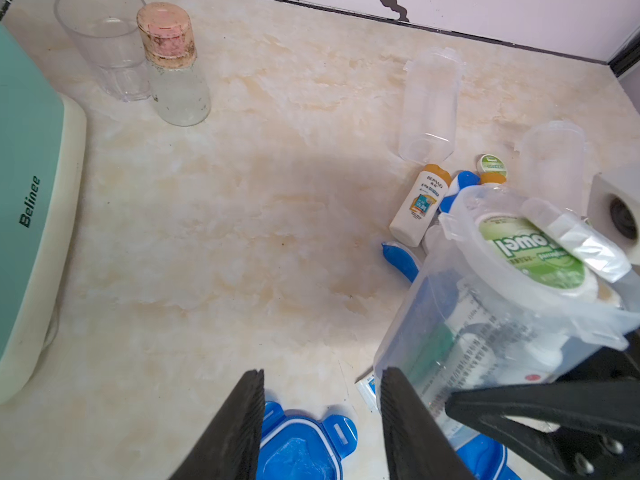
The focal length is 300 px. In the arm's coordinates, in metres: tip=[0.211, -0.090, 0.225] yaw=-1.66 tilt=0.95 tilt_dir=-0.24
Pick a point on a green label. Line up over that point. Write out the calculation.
Green label: pixel (538, 257)
Where the gripper would land: (271, 382)
Gap right in the picture ≈ 0.083 m
Gap up in the picture ≈ 0.042 m
Picture right, in the arm's axes = (cos(yaw), sin(yaw)) = (cos(-1.66), sin(-1.66)) = (-0.089, -0.996)
Picture up, in the arm's axes = (-sin(yaw), cos(yaw)) = (0.996, -0.089)
Move = gap right × picture right + gap up × picture up = 0.083 × (-0.089, -0.996) + 0.042 × (0.996, -0.089) = (0.034, -0.086) m
Target = tip + move = (0.211, -0.090) + (0.034, -0.086) = (0.245, -0.176) m
Length of the move = √(0.034² + (-0.086)²) = 0.092 m
Lined up to begin with (within 0.02 m)? 0.092 ≥ 0.02, so no
